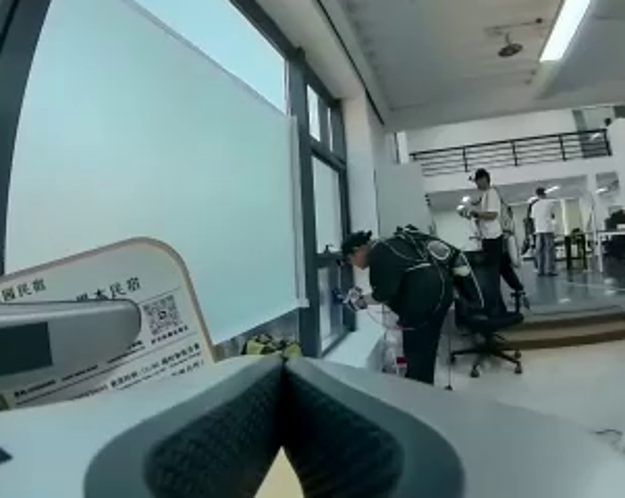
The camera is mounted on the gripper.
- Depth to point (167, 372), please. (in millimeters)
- 161 mm
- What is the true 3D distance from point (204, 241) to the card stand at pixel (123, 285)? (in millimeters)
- 1113 mm
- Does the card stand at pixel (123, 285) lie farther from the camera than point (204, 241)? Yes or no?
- no
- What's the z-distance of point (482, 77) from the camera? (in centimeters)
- 292.7 cm
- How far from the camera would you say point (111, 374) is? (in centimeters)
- 13.7 cm
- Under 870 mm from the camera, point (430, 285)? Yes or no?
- no
